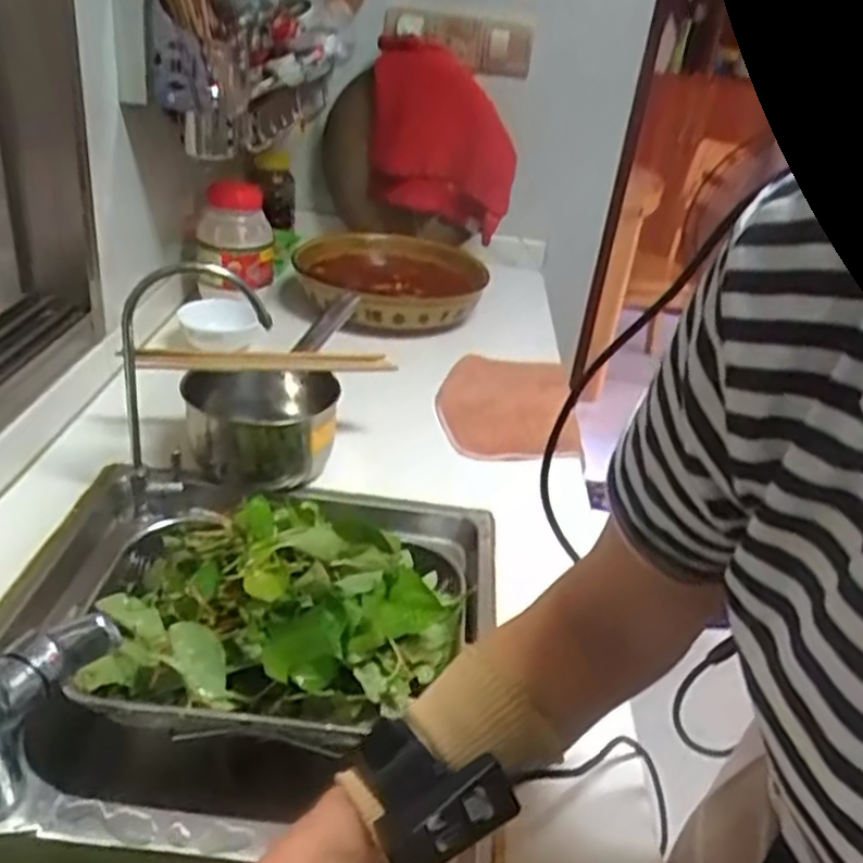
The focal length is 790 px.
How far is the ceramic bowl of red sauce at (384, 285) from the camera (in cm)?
129.5
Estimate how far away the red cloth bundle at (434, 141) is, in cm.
135.7
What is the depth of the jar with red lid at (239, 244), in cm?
116.5
